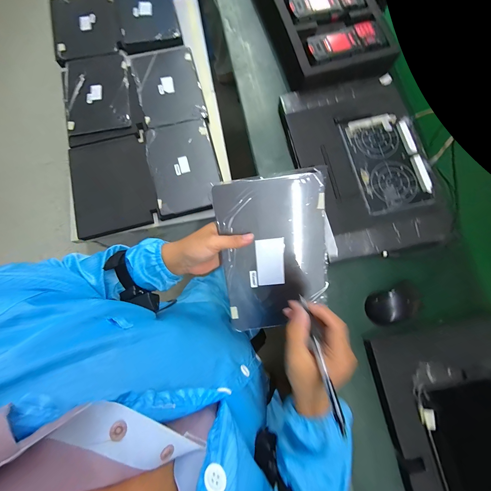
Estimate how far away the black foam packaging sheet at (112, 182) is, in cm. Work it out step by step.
Endpoints: (100, 142), (120, 232)
Physical span: about 24.6 cm
Span in the image = sqrt((120 - 100)^2 + (232 - 142)^2) = 92 px
Focal length: about 220 px
Depth = focal length * physical span / span in the image = 220 * 24.6 / 92 = 58.8 cm
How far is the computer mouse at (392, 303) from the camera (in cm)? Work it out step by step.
Endpoints: (366, 316), (419, 294)
Physical span: about 11.0 cm
Span in the image = sqrt((419 - 366)^2 + (316 - 294)^2) = 57 px
Depth = focal length * physical span / span in the image = 220 * 11.0 / 57 = 42.5 cm
